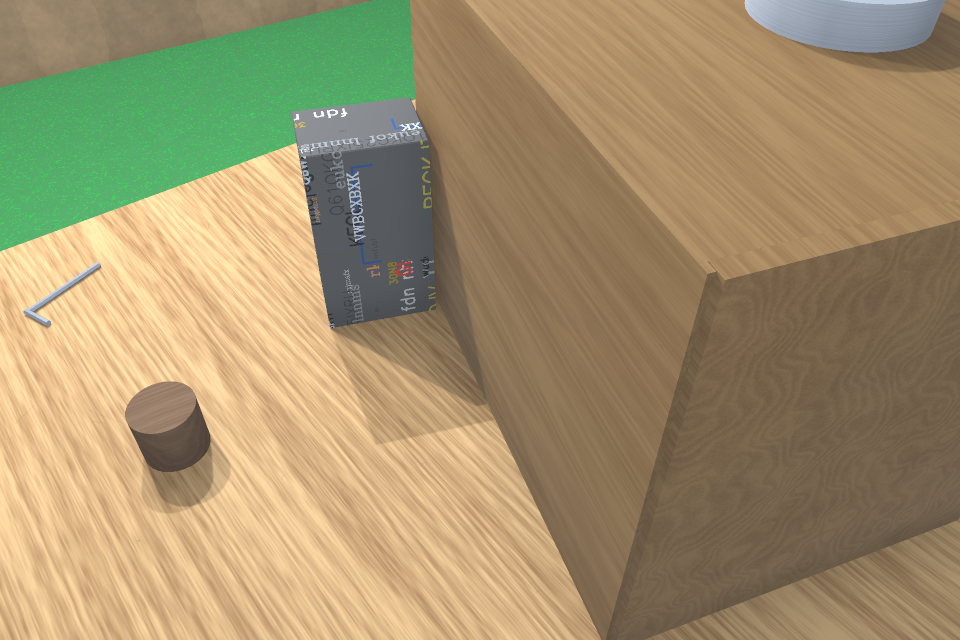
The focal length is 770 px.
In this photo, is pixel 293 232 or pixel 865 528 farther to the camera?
pixel 293 232

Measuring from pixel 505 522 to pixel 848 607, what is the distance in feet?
0.728

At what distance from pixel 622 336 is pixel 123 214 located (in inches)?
24.28

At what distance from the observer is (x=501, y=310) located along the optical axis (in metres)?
0.506

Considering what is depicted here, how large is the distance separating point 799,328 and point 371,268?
395 mm

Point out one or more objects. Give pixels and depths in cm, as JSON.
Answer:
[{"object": "cylinder", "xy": [168, 426], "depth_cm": 52.7}]

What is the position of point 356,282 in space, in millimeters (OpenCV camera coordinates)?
(-101, -31, 633)

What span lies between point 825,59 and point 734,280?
18.6 centimetres

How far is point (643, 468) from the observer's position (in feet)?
1.150

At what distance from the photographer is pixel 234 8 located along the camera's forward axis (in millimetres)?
3117

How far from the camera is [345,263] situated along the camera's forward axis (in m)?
0.617

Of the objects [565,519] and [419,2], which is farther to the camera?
[419,2]

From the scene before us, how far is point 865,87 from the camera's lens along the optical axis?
36.1 centimetres

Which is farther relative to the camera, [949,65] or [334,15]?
[334,15]

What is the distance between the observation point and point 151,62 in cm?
297.4

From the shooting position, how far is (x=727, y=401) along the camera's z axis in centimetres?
31.4

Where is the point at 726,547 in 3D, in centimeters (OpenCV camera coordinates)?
(13.3, 12.3, 41.7)

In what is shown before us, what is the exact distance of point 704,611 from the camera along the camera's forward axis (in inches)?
18.63
